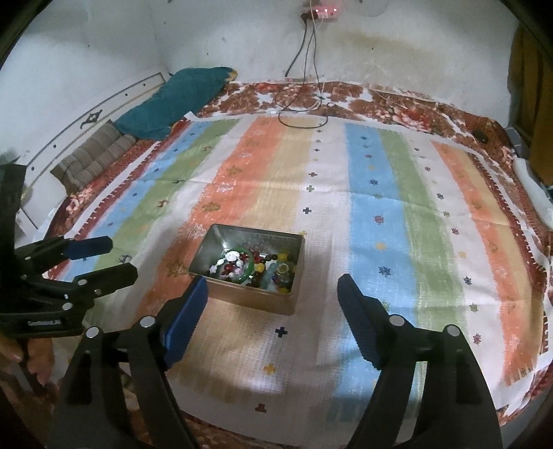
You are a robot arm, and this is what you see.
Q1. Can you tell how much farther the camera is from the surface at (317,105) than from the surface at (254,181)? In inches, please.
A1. 11.1

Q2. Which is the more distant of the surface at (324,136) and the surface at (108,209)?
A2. surface at (324,136)

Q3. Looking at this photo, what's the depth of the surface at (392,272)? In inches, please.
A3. 11.6

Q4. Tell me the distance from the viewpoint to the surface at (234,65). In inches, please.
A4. 35.1

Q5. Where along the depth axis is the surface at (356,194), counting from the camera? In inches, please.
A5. 16.2

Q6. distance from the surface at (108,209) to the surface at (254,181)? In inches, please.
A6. 16.6

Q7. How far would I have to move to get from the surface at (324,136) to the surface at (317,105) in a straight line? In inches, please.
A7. 10.9

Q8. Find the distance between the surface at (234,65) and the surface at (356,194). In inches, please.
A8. 40.0

